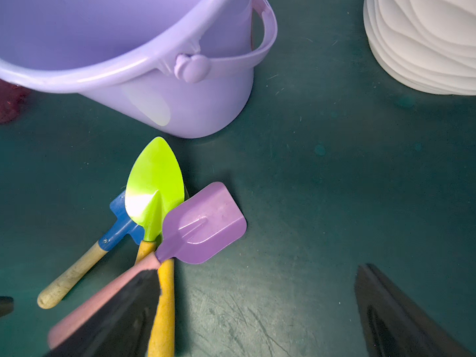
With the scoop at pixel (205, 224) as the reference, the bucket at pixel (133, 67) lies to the left in the picture.
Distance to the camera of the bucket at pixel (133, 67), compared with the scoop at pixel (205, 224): closer.
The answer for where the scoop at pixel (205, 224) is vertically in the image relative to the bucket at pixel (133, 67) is down.
